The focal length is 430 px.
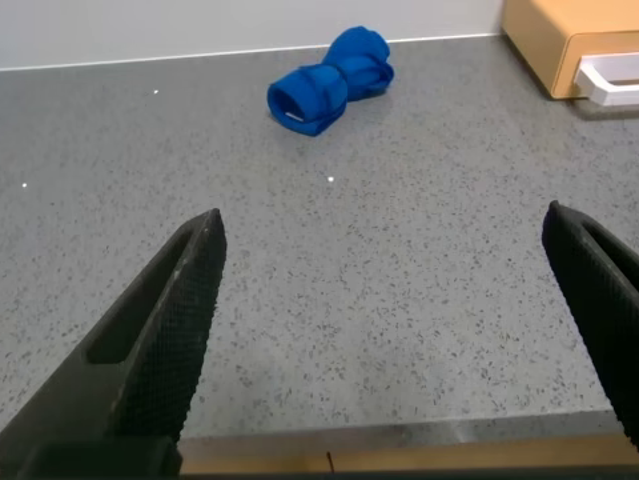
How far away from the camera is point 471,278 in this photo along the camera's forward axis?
31.9 centimetres

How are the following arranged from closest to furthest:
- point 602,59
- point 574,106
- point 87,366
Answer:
point 87,366, point 602,59, point 574,106

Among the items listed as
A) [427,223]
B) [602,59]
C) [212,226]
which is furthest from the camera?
[602,59]

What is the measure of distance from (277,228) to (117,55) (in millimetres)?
473

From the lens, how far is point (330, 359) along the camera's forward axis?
11.25 inches

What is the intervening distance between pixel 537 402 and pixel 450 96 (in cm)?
37.4

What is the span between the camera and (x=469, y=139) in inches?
17.47

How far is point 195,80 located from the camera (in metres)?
0.599

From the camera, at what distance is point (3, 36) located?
0.650 metres

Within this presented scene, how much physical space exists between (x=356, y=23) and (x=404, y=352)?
517 millimetres

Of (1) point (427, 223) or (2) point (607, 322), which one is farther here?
(1) point (427, 223)

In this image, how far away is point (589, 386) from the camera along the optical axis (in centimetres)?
25.2

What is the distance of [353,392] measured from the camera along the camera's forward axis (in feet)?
0.881

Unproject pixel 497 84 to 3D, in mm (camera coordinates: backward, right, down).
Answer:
(-518, 222, -193)

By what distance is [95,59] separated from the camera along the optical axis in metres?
0.670

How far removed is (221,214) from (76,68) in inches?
17.50

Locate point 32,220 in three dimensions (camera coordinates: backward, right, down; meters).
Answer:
(-0.419, -0.267, -0.018)

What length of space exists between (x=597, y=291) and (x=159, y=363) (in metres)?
0.091

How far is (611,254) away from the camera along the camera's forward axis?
9.3 cm

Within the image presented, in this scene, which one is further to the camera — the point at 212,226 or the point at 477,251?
the point at 477,251

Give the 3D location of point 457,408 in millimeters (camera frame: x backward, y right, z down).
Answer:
(-253, 83, 101)

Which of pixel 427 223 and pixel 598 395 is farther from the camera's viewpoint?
pixel 427 223

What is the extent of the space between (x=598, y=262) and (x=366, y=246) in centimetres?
26.5
